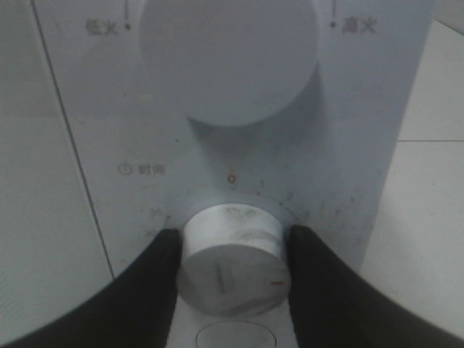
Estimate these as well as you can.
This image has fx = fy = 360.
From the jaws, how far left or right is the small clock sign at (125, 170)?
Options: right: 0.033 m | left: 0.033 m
left: 0.033 m
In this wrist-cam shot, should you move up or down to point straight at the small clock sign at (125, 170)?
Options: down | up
up
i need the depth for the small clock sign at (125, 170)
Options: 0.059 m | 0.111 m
0.111 m
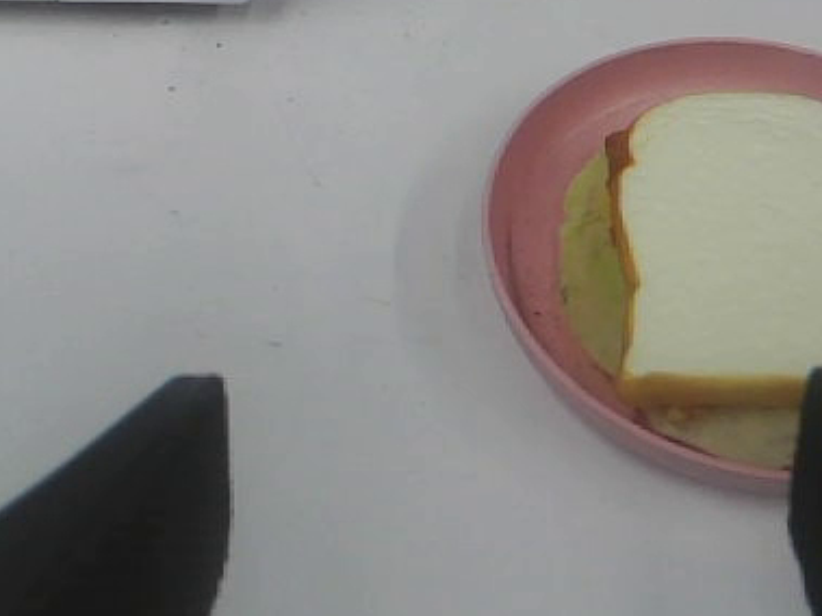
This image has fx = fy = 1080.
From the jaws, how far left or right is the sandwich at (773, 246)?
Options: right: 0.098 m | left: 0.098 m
right: 0.098 m
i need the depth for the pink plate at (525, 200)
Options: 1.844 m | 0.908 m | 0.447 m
0.447 m
